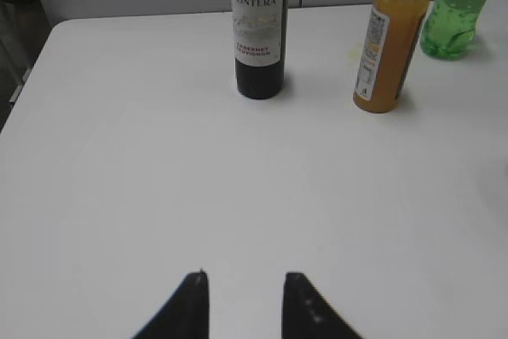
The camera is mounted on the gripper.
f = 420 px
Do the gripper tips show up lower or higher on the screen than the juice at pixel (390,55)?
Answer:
Lower.
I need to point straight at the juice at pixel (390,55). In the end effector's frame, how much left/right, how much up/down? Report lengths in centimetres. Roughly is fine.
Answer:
15 cm to the right, 5 cm up.
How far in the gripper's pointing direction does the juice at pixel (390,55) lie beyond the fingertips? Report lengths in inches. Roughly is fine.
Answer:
Around 14 in.
